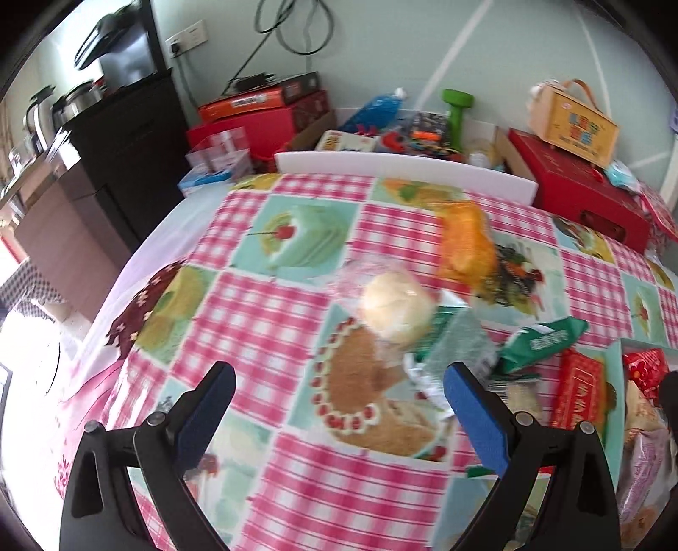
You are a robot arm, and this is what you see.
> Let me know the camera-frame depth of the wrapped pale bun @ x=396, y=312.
The depth is 17.1 cm.
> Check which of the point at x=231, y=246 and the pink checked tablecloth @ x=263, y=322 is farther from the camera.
That would be the point at x=231, y=246.
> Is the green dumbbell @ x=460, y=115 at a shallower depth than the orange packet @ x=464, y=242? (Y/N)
N
